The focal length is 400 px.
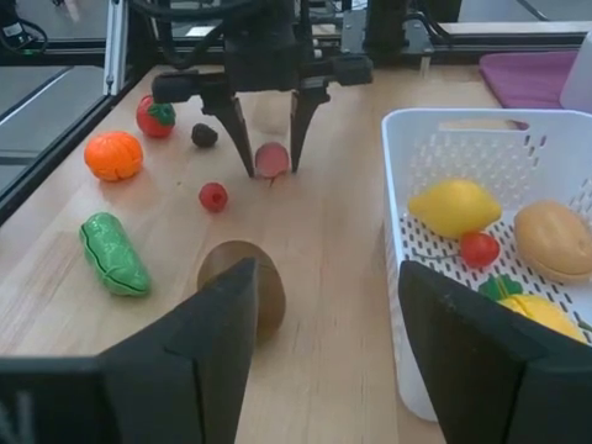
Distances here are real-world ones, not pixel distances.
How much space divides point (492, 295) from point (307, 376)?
121 millimetres

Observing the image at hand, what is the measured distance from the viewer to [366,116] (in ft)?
1.531

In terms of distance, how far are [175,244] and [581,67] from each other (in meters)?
0.453

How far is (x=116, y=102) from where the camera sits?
527 millimetres

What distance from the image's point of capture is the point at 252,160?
0.365m

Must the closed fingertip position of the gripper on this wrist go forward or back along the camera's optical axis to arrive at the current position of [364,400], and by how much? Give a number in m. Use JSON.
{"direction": "forward", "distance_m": 0.114}

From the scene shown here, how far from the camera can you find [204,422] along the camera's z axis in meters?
0.065

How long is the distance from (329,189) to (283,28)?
139 millimetres

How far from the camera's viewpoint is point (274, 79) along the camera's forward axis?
30.1cm

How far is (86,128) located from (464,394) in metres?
0.507

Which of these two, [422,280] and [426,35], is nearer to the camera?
[422,280]

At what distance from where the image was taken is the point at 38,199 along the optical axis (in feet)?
1.222

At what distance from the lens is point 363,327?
10.15 inches

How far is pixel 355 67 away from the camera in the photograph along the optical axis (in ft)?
1.077

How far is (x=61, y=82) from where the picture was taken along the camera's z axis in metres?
2.685

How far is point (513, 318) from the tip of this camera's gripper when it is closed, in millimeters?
48

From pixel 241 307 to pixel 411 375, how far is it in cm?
13.9

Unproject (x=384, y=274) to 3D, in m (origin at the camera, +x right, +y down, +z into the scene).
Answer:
(0.064, 0.038, 0.290)

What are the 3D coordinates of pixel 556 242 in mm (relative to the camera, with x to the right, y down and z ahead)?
(171, 13, 262)

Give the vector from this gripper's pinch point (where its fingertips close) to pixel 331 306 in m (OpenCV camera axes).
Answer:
(0.015, 0.039, 0.161)

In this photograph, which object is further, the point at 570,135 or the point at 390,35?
the point at 390,35

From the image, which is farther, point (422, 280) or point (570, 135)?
point (570, 135)

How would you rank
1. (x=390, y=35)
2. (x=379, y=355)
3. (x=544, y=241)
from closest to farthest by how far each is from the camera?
(x=379, y=355)
(x=544, y=241)
(x=390, y=35)

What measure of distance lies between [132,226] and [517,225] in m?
0.302

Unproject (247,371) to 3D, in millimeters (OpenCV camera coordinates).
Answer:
(-11, 35, 93)

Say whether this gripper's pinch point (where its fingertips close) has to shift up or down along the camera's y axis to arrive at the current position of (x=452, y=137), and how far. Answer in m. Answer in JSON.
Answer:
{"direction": "up", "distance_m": 0.080}

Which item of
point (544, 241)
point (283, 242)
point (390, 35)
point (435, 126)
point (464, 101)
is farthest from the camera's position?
point (390, 35)
